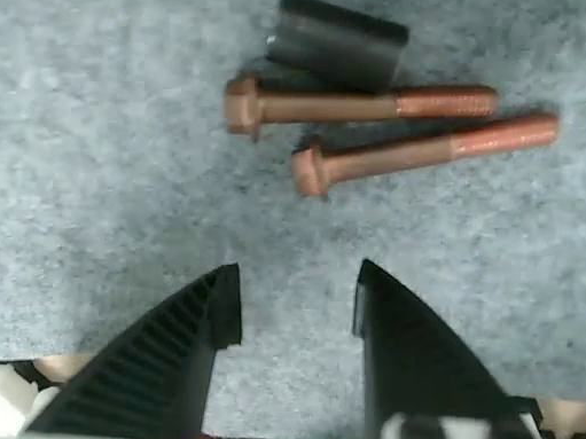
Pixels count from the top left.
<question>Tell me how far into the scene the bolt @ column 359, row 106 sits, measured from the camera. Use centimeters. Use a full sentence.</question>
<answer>Along the camera's viewing axis, the bolt @ column 359, row 106 is 13.0 centimeters out.</answer>
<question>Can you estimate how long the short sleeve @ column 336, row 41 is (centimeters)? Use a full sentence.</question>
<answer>From one end to the other, the short sleeve @ column 336, row 41 is roughly 3.0 centimeters.</answer>
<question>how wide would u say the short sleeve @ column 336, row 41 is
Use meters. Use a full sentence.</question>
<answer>A gripper closing on the short sleeve @ column 336, row 41 needs an opening of about 0.018 meters.</answer>
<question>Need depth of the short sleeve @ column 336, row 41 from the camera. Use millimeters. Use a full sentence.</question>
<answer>Measured from the camera, the short sleeve @ column 336, row 41 is 121 millimeters away.</answer>
